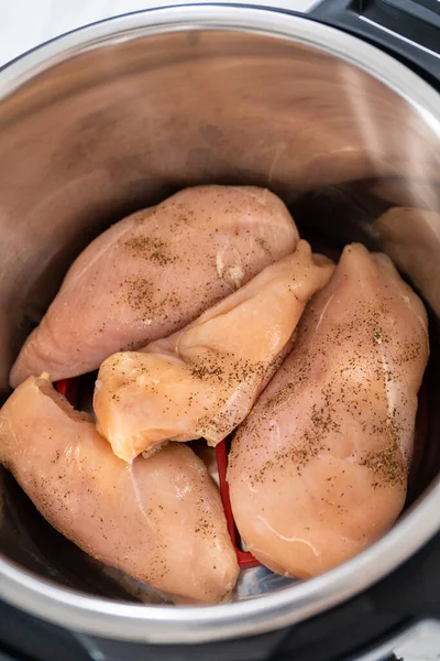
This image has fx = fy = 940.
**Question:** Estimate the camera's range to the raw chicken breast at pixel (333, 423).
**Answer:** 43.7 centimetres.

